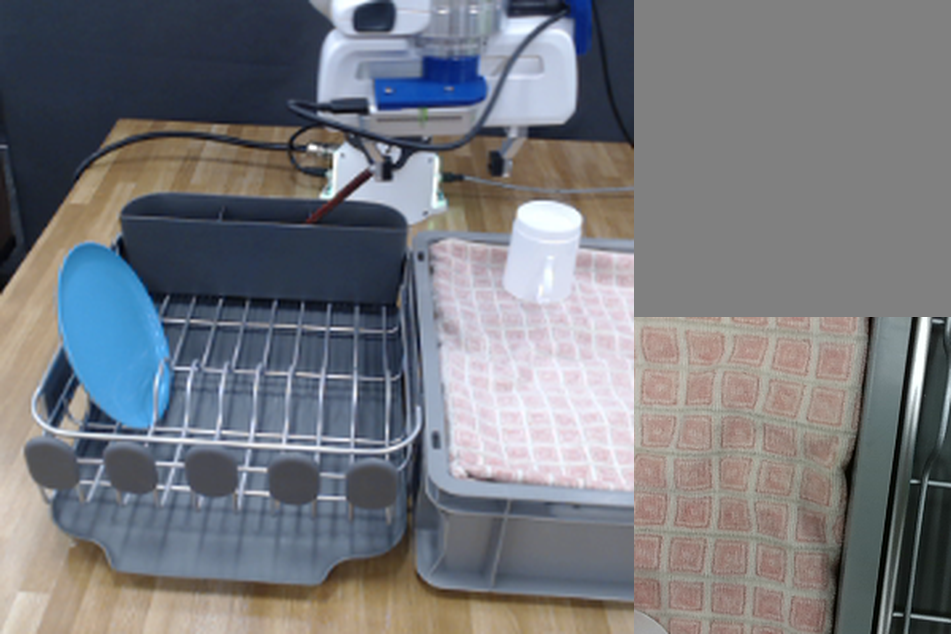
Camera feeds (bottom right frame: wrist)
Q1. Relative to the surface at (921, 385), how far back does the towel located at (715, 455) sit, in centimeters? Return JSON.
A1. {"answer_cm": 4}

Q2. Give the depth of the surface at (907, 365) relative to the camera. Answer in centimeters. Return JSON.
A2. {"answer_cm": 21}

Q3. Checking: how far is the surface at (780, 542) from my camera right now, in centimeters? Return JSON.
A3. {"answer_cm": 24}

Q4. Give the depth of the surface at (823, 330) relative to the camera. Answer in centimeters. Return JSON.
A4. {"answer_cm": 22}

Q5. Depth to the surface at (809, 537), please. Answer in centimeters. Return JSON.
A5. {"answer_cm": 24}

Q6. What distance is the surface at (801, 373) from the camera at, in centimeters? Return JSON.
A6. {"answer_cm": 23}

